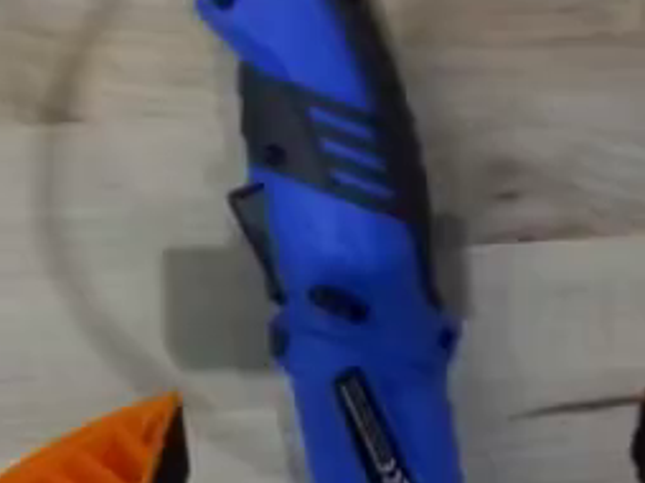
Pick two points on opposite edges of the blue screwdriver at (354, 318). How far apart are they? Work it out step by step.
Actual span ~ 5.1 cm
Opposite edges: (270, 336), (439, 300)
Span in the image = sqrt((439 - 270)**2 + (336 - 300)**2) = 173 px
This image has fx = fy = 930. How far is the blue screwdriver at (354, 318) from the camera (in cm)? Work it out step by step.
Depth = focal length * actual span / span in the image = 930 * 5.1 / 173 = 27.4 cm
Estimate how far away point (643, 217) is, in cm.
30.4
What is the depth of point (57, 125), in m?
0.276
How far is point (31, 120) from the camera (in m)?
0.275
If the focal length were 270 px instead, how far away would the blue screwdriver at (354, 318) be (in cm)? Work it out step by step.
Depth = focal length * actual span / span in the image = 270 * 5.1 / 173 = 8.0 cm
